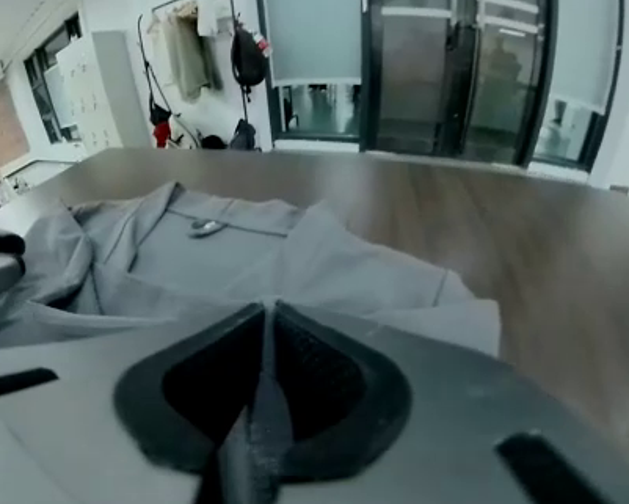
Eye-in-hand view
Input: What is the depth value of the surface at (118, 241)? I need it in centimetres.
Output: ~20.1 cm
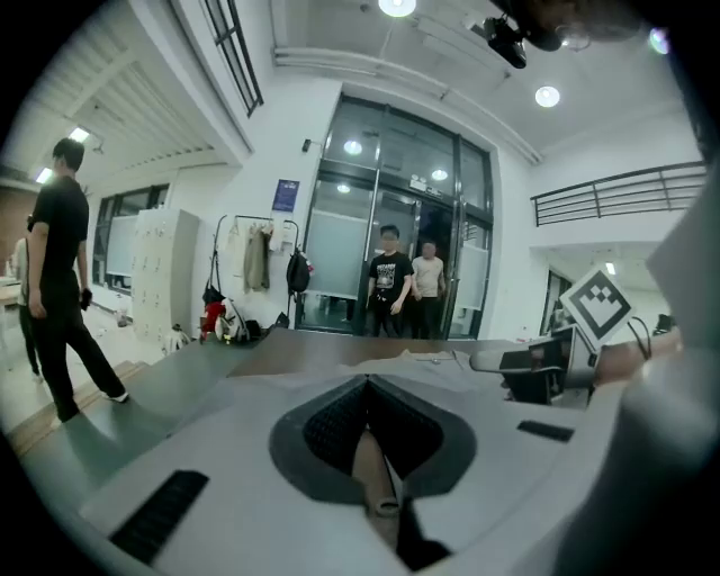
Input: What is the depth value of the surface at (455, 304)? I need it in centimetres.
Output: ~281.8 cm
